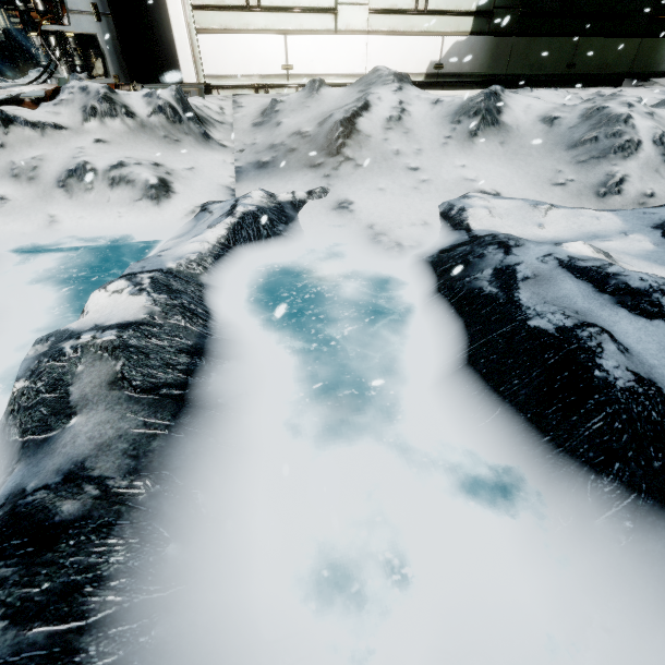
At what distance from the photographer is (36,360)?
188 centimetres

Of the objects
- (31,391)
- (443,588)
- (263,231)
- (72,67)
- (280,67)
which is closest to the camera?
(443,588)

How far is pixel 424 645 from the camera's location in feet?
4.26

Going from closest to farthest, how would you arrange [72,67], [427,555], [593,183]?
[427,555], [593,183], [72,67]

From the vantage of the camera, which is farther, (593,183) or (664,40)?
(664,40)

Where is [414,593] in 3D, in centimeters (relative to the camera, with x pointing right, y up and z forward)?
(33, -106, 142)

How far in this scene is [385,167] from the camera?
15.4 feet

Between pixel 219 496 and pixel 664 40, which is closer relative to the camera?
pixel 219 496

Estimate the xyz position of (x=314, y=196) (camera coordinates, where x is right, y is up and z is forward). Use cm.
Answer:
(-23, 169, 433)

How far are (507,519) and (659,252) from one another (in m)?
2.88

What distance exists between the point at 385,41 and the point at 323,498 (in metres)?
9.60

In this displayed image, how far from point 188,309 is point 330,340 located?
103 cm

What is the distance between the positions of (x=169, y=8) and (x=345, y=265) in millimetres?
7560

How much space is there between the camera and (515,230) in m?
3.55

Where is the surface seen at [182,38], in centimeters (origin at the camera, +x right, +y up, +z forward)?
(-311, 609, 719)

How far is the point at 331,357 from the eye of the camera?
2525mm

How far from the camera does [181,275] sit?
271 centimetres

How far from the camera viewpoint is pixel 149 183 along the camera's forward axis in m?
4.14

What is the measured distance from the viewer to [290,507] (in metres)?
1.67

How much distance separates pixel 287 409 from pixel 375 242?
6.93 feet

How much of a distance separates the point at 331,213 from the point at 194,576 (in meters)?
3.63

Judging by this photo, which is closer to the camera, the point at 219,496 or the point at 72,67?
the point at 219,496

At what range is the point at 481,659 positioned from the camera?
4.08 ft
